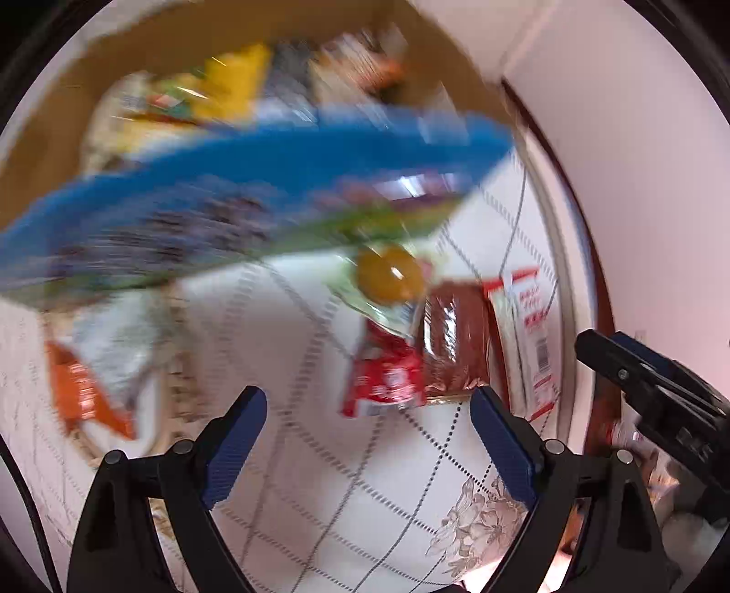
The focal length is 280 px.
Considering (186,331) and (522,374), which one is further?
(522,374)

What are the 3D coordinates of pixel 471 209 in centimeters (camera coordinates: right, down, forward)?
(8.6, -8.0, 20.4)

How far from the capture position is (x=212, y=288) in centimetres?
16.2

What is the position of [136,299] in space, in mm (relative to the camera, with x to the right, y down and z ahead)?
(-163, -7, 152)

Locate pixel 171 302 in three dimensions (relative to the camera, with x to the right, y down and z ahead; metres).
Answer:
(-0.131, -0.005, 0.158)

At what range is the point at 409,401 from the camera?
17.8 centimetres

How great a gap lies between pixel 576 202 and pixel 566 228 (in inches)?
63.30

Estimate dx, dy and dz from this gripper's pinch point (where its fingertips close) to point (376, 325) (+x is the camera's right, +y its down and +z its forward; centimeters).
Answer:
(0.8, -2.4, 5.1)

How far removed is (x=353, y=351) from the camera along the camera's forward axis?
176 mm

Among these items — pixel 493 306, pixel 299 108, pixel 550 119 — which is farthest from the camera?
pixel 550 119

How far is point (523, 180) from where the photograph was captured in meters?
0.210

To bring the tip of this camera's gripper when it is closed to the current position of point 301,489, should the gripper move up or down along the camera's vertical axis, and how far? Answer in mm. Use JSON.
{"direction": "down", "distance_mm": 91}

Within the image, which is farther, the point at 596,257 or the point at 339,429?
the point at 596,257

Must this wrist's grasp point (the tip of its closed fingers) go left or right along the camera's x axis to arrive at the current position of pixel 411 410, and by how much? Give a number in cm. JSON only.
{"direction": "right", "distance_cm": 3.2}

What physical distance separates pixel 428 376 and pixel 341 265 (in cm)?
9.4

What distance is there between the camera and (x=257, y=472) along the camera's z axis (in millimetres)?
161

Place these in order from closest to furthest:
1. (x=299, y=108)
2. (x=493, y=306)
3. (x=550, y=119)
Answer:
(x=299, y=108) < (x=493, y=306) < (x=550, y=119)

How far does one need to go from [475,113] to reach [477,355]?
0.163 meters

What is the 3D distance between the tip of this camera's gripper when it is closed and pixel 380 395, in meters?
0.048

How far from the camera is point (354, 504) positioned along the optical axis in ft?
0.557

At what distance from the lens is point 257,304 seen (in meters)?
0.167

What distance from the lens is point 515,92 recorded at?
52.02 inches

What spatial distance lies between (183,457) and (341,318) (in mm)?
127

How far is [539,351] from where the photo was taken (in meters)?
0.212

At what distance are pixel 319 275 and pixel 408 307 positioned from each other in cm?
6.3

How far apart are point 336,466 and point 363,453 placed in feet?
0.068
